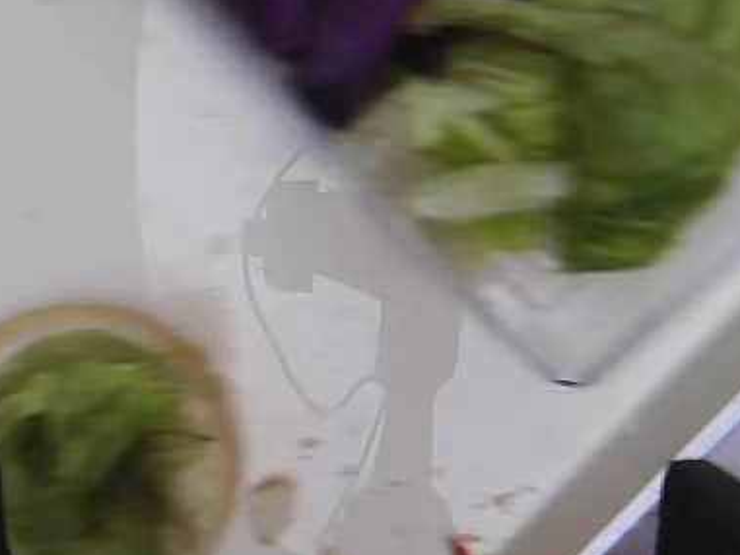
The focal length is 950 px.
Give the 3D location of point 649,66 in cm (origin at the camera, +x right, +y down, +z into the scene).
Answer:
(6.3, -4.7, 21.6)

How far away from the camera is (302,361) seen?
0.26 metres

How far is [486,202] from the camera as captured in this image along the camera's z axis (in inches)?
8.71

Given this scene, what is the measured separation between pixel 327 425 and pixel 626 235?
0.314 feet

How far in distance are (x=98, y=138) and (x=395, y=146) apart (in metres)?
0.08

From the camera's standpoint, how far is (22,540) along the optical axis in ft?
0.70

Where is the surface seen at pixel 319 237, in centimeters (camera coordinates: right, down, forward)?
(-1.3, -1.1, 25.2)

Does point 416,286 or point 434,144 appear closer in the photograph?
point 434,144

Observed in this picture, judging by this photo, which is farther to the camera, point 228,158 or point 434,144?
point 228,158

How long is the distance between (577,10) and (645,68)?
0.068 feet

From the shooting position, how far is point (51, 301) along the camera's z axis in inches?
10.14

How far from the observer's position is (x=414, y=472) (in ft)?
0.86

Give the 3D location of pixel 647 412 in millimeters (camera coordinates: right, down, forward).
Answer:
(74, 36, 257)

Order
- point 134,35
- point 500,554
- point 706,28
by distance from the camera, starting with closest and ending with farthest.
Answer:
point 706,28
point 134,35
point 500,554

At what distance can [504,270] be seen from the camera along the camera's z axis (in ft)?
0.82

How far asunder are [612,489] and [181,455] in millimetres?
116

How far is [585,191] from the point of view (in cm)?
22.2

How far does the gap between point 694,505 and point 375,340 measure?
0.15 meters

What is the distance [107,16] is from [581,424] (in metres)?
0.17

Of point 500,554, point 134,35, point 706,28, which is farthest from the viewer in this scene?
point 500,554

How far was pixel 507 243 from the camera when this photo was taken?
23.6 centimetres

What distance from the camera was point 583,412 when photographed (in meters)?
0.26
